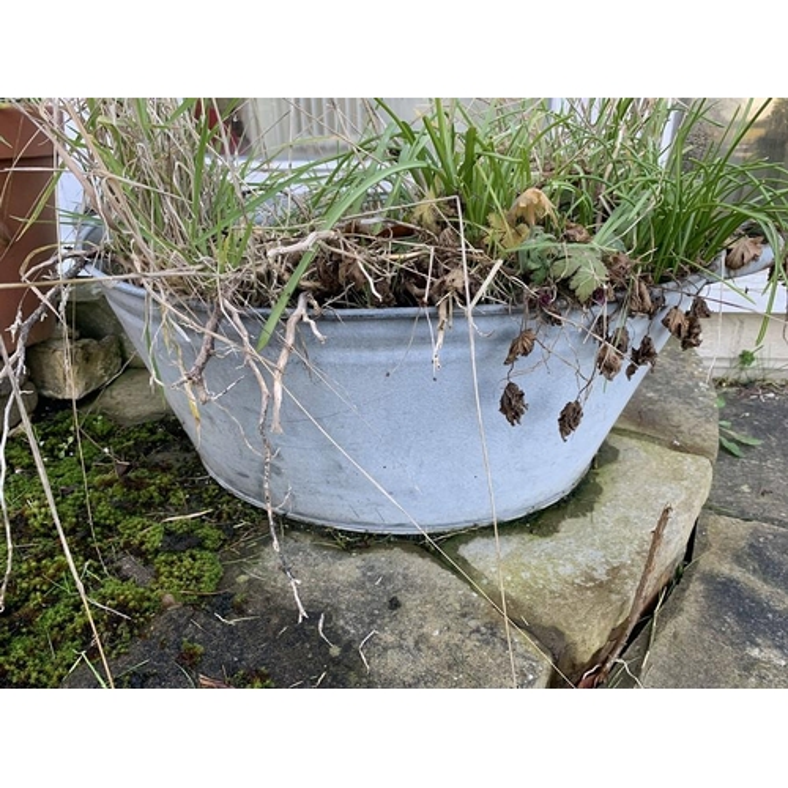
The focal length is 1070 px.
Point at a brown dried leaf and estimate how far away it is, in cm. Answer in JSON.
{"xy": [530, 208], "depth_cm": 101.0}
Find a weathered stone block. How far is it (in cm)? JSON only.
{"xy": [73, 366], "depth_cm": 151.7}
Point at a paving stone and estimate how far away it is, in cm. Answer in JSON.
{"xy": [342, 623], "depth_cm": 111.5}
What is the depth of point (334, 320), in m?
1.031
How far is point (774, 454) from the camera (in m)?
1.664
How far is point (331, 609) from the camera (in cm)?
113.2
